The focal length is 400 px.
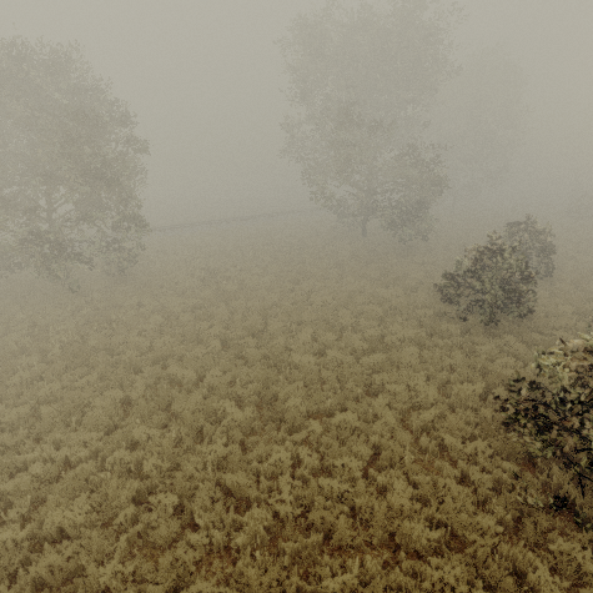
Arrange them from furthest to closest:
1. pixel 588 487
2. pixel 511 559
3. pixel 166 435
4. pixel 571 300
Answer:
pixel 571 300, pixel 166 435, pixel 588 487, pixel 511 559

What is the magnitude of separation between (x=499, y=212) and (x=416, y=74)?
29.9 meters

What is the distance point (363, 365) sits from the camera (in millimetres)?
12748

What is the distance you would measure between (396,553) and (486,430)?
12.3 feet

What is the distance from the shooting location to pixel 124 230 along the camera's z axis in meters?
20.0

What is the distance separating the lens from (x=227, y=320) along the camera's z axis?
1707 cm

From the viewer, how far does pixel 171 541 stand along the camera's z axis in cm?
753

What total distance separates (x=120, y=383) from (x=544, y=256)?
20.0 m

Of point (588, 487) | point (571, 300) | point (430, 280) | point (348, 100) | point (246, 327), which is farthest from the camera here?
point (348, 100)

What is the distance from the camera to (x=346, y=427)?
10270 millimetres

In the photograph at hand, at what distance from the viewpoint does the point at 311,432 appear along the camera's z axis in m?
9.79

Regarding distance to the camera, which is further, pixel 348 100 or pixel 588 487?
pixel 348 100

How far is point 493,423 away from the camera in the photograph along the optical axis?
32.5ft

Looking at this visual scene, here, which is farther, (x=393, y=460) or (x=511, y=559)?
(x=393, y=460)

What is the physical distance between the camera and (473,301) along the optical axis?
1551 cm

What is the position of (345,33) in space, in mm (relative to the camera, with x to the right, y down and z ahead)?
(3373, -18149, 25828)

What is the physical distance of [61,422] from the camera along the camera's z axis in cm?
1069

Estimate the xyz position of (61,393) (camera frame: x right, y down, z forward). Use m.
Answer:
(-6.64, 2.70, 12.02)

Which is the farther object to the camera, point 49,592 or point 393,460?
point 393,460

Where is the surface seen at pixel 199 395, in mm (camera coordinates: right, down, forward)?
(-2712, 2724, 11724)
